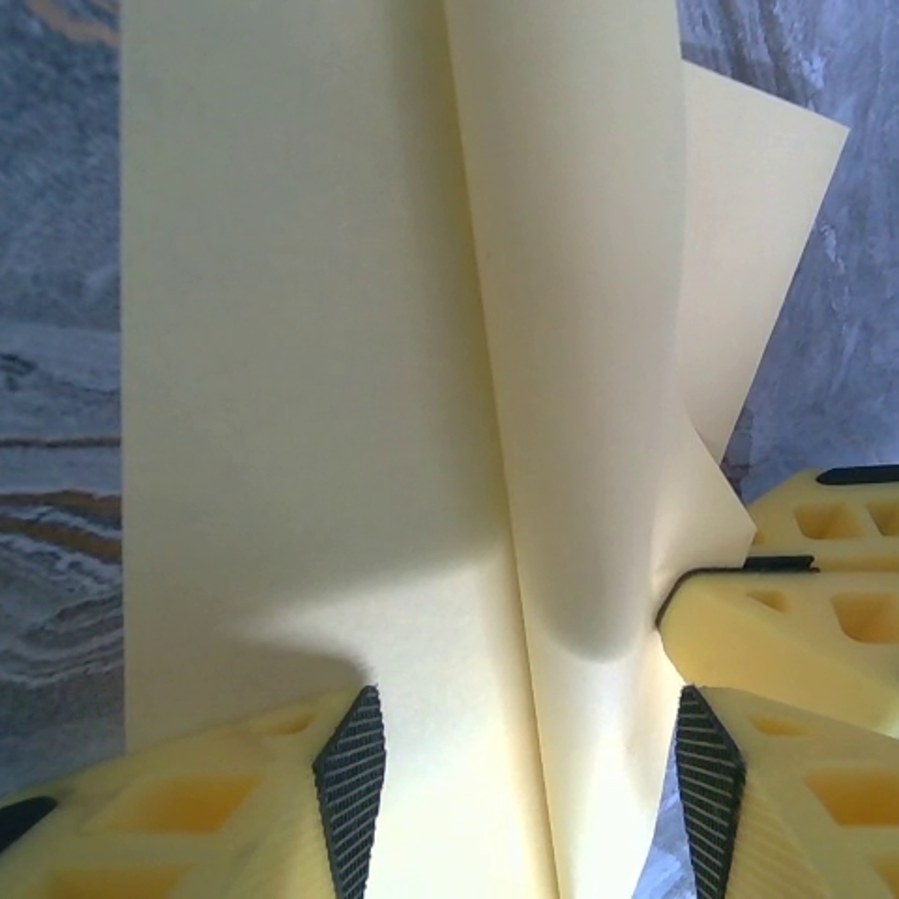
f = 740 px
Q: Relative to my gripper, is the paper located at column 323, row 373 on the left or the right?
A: left
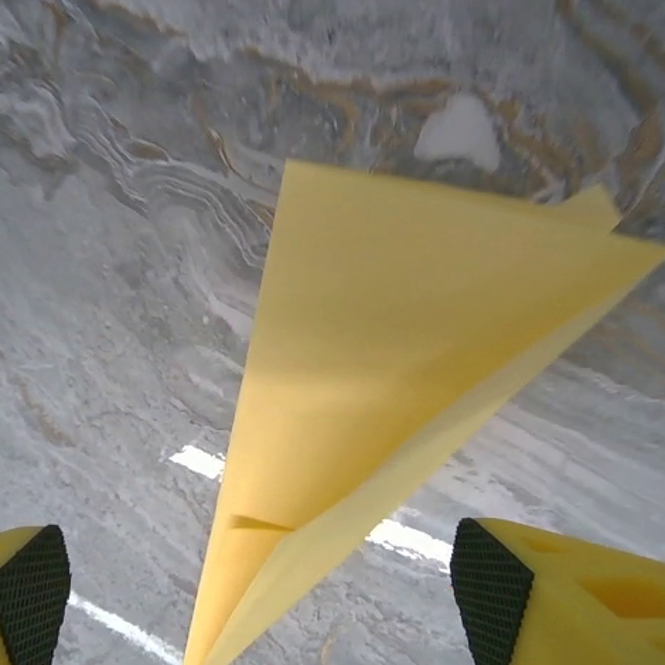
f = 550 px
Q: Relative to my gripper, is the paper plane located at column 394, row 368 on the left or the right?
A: right
